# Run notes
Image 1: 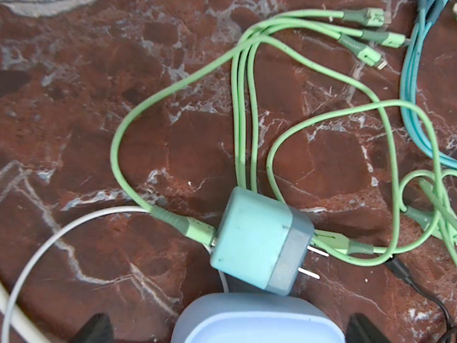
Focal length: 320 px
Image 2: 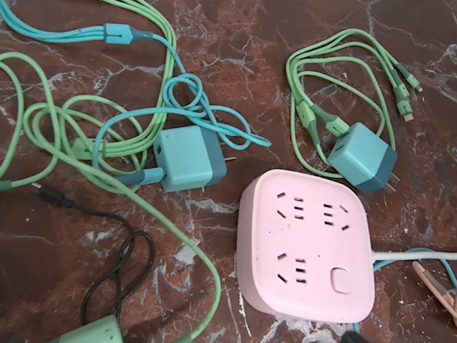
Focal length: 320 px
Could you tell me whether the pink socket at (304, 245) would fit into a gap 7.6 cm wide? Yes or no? no
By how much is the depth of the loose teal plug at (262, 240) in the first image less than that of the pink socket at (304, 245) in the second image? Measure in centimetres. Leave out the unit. 6.3
